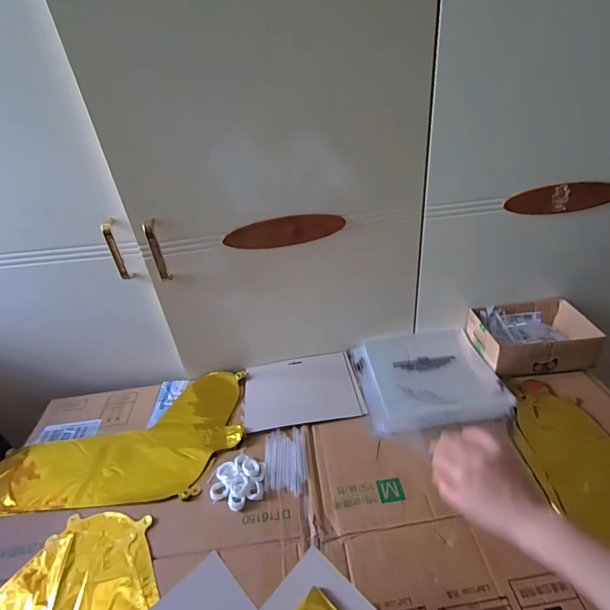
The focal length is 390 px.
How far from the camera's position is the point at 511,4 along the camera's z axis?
0.718m

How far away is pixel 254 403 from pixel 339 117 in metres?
0.540

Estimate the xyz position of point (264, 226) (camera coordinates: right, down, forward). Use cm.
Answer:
(-6.5, -12.4, 61.3)

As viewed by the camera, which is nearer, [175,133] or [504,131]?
[175,133]

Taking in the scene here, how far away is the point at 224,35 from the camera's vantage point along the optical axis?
0.640 m

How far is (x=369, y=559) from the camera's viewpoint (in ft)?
1.530

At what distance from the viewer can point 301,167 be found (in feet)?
2.478

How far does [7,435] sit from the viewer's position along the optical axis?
33.71 inches

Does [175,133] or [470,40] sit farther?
[470,40]

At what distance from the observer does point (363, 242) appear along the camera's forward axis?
2.447 ft

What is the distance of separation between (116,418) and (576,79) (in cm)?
103.4

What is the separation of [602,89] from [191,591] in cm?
100.4

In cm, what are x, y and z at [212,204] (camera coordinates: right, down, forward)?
(-16.8, -18.1, 70.8)

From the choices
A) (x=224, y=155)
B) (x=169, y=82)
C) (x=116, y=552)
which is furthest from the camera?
(x=224, y=155)

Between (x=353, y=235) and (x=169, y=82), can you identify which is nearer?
(x=169, y=82)

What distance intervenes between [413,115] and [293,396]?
53.9cm

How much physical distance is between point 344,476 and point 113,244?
49.7 cm

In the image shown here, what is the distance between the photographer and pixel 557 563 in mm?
354

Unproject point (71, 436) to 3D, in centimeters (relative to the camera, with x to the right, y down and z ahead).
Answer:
(-40.1, 22.5, 66.8)

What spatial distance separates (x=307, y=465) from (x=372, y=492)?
0.100 metres

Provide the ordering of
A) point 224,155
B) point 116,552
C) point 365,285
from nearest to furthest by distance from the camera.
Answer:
point 116,552
point 224,155
point 365,285

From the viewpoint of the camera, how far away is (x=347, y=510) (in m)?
0.517

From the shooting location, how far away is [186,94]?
2.084 ft
